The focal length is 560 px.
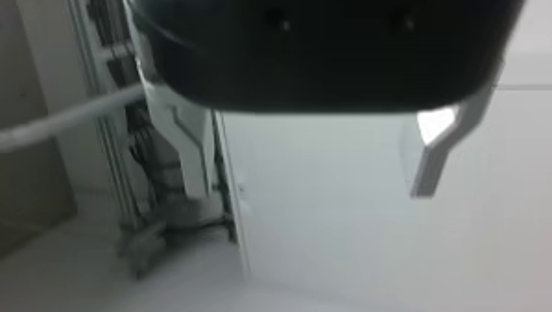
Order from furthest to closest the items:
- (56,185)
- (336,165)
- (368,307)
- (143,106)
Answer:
(56,185)
(143,106)
(368,307)
(336,165)

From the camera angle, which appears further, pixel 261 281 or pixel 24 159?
pixel 24 159

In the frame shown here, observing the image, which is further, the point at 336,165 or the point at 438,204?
the point at 336,165

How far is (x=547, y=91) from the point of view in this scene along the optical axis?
3.885ft

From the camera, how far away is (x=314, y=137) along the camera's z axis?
1.521 meters

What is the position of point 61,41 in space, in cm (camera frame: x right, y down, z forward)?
(-87.6, -46.9, 229.1)

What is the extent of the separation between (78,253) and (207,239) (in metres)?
0.529

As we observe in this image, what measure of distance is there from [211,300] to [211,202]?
415mm

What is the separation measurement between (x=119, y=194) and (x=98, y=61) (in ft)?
1.533

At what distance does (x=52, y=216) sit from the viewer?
2.575 metres

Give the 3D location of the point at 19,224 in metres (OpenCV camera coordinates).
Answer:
(-1.114, 0.297, 2.430)

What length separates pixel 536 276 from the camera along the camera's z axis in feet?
4.484

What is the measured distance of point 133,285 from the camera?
1.955 metres

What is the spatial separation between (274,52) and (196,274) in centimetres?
195.2

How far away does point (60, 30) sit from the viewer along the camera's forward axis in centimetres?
226.8

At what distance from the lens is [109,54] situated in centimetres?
191.2

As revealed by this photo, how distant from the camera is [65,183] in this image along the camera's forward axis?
264.0 cm

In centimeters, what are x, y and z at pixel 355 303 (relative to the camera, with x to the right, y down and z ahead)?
(23.6, 44.0, 167.5)

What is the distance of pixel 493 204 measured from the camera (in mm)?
1339

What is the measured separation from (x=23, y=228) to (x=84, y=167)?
0.365m

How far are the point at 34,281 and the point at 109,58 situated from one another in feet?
2.881

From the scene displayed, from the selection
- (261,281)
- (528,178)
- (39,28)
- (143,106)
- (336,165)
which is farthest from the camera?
(39,28)

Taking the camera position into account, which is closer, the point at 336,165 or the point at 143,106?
the point at 336,165
